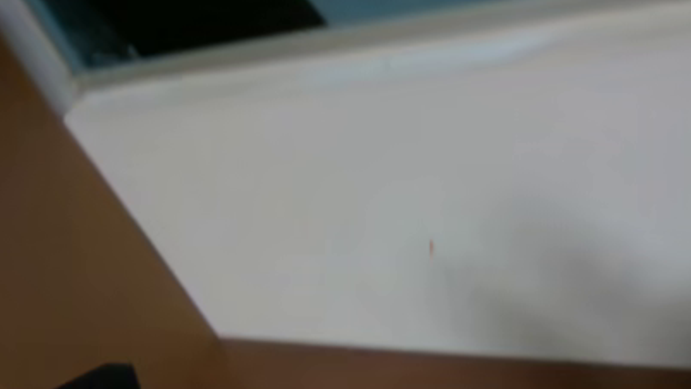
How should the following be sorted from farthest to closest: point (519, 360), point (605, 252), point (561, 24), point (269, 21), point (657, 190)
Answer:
1. point (519, 360)
2. point (269, 21)
3. point (605, 252)
4. point (657, 190)
5. point (561, 24)

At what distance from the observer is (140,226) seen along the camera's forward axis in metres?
0.689

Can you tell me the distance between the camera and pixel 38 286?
1.923 ft

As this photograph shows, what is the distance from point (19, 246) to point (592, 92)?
539mm

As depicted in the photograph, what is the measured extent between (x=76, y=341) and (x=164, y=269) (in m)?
0.132

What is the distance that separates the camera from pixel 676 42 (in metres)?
0.344

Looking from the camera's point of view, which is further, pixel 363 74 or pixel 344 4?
pixel 344 4

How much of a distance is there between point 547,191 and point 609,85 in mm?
105

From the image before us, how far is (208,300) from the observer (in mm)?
743

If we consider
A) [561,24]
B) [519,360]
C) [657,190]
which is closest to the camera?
[561,24]

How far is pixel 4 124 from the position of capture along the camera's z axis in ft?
1.833

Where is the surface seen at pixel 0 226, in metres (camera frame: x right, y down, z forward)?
(-0.322, 0.030, 0.558)

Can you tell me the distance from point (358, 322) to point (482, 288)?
173 mm

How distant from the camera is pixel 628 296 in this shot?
48.3 centimetres

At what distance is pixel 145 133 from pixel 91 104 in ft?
0.199

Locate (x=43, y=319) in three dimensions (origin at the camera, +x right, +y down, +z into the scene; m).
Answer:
(-0.300, 0.125, 0.591)

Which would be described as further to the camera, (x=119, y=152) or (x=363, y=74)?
(x=119, y=152)

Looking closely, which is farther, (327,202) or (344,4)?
(327,202)

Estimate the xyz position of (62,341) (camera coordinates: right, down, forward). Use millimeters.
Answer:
(-290, 152, 606)

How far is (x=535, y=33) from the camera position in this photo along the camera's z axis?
0.381 meters

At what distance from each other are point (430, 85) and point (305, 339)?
41.4 centimetres

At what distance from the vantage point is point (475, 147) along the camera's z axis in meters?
0.448

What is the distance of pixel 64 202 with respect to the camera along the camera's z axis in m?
0.609
